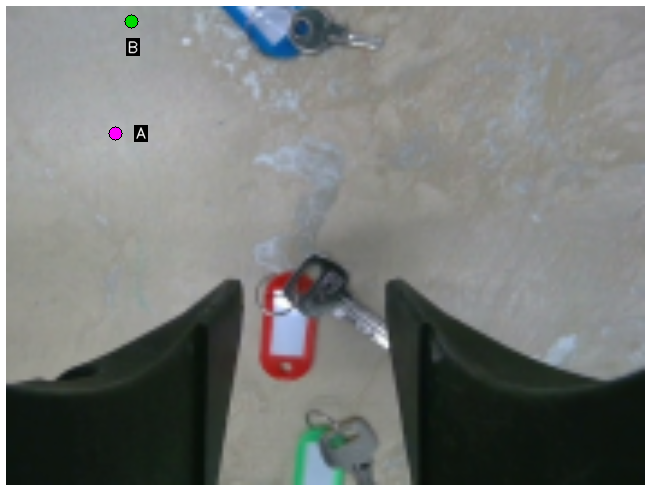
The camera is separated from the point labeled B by 15.9 cm.
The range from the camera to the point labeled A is 17.1 cm.
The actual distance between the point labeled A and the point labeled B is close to 4.1 cm.
